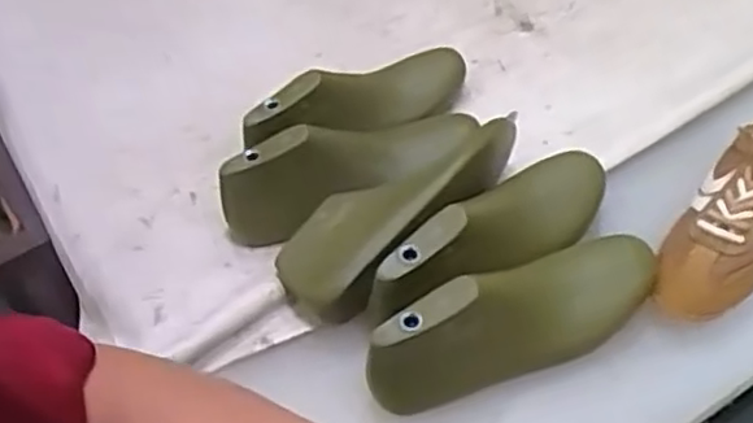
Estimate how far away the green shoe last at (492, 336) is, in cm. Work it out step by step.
Edge pixels: (366, 369), (655, 268)
Actual span ≈ 23.2 cm
Span in the image = sqrt((655 - 366)^2 + (369 - 268)^2) = 306 px
Focal length ≈ 810 px
Depth = focal length * actual span / span in the image = 810 * 23.2 / 306 = 61.4 cm
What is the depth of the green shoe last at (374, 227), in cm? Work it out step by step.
Edge pixels: (306, 314), (512, 119)
Actual span ≈ 24.6 cm
Span in the image = sqrt((512 - 306)^2 + (314 - 119)^2) = 284 px
Depth = focal length * actual span / span in the image = 810 * 24.6 / 284 = 70.2 cm
